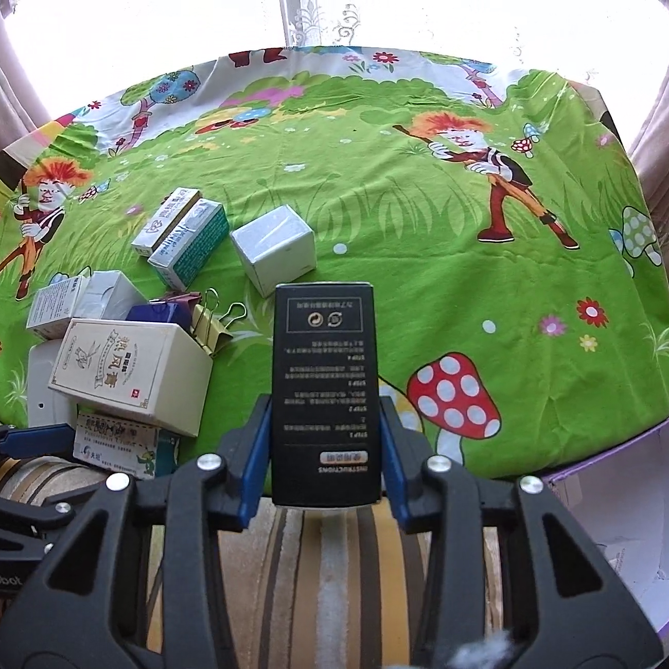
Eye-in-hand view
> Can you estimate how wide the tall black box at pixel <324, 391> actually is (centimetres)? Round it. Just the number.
4
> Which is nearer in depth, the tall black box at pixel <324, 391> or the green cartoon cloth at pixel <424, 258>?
tall black box
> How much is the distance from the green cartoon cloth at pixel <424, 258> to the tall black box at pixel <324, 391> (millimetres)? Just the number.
157
